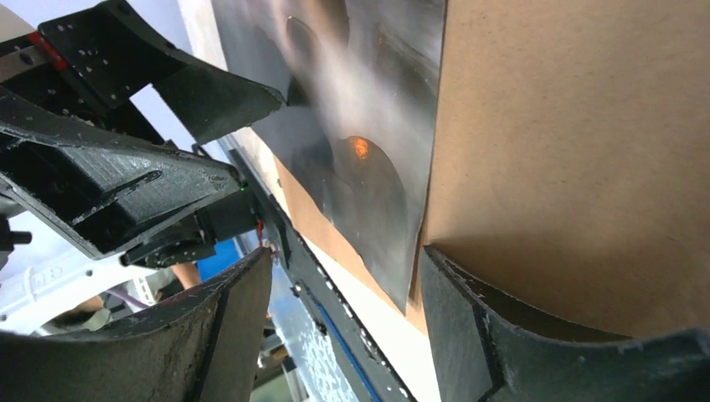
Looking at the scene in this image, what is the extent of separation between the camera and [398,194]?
153mm

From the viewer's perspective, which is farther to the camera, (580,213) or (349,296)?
(349,296)

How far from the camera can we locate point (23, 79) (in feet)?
0.588

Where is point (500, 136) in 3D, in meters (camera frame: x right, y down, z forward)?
(0.038, -0.017, 0.095)

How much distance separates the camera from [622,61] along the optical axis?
65 millimetres

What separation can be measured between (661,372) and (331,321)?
334 millimetres

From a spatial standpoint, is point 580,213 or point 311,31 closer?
point 580,213

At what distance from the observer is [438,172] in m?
0.123

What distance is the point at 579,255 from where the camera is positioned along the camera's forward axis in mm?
87

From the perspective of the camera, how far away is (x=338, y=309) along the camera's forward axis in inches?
12.59

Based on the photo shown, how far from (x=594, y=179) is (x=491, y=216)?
3.4 cm

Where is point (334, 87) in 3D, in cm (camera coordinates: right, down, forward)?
(-1.0, -5.4, 16.9)

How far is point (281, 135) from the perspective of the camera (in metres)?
0.277

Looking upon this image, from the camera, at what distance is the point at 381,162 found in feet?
0.508

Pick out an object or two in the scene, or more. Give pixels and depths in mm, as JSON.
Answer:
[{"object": "cardboard", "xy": [569, 126], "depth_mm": 78}]

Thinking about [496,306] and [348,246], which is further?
[348,246]

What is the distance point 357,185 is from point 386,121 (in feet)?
0.173

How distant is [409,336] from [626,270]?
0.461 ft
